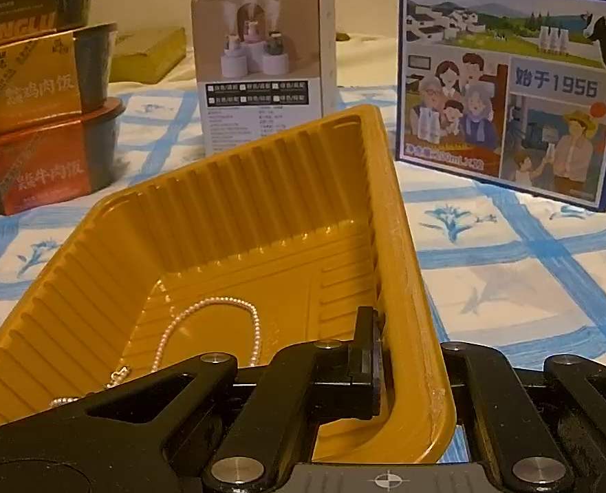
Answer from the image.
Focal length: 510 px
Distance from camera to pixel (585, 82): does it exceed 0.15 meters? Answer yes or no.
Yes
